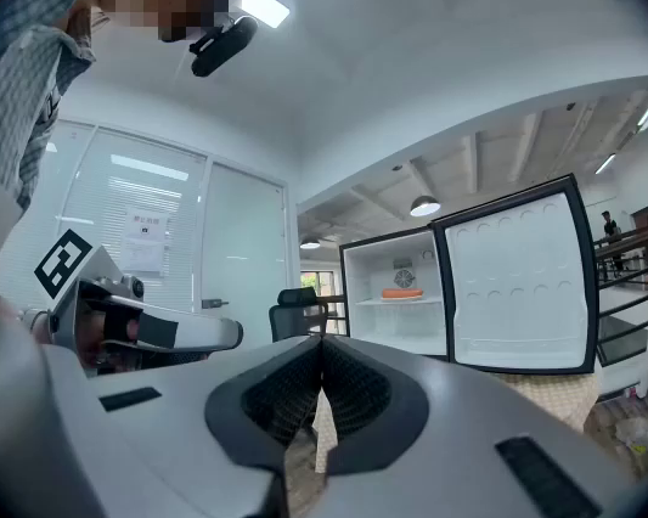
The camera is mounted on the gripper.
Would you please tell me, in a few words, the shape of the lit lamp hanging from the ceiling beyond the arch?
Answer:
Round, like a dome.
Estimate the camera's range to the orange food at [403, 292].
Answer:
Roughly 67cm from the viewpoint.
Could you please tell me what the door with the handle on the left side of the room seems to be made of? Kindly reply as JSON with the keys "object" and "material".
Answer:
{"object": "door", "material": "frosted glass"}
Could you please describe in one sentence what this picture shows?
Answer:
A wide-angle view over a gripper's closed jaws shows a small open fridge with an orange item on its shelf, in a white-walled room with frosted glass panels, while a person stands at the left near a second gripper-like device.
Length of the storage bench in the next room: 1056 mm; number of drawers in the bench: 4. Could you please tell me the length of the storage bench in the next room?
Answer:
The storage bench in the next room is 1056 mm long.
